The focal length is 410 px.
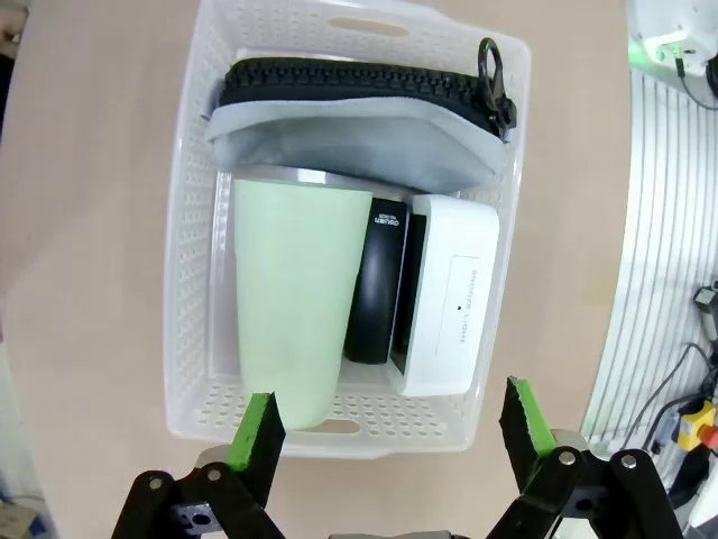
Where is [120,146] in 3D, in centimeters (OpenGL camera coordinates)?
(-17.3, 9.3, -24.9)

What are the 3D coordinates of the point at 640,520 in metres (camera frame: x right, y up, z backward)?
(0.068, -0.059, -0.068)

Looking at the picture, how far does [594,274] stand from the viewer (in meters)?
0.293

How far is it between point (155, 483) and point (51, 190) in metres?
0.280

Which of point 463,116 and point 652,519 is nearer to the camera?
point 652,519

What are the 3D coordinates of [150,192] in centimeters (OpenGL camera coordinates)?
(-14.9, 5.9, -26.0)

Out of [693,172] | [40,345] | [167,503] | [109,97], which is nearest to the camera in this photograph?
[167,503]

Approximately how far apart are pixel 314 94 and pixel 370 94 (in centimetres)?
2.6

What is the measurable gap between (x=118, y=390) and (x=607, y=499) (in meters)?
0.361

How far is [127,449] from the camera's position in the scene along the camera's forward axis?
328 mm

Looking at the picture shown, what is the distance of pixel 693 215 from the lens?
488 millimetres

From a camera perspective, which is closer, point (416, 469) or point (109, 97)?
point (109, 97)

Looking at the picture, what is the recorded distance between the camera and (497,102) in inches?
7.04

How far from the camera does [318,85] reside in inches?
6.89

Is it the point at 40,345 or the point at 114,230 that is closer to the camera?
the point at 114,230

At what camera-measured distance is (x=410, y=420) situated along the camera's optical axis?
26.6cm

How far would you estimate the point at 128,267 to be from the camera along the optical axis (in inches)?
10.86

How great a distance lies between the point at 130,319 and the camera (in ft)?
0.946

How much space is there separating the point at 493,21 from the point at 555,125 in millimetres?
86

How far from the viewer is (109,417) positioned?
316 millimetres

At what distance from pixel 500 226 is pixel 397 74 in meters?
0.096

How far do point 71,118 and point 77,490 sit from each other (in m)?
0.403

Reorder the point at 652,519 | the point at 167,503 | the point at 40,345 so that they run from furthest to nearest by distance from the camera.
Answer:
the point at 40,345 > the point at 167,503 > the point at 652,519
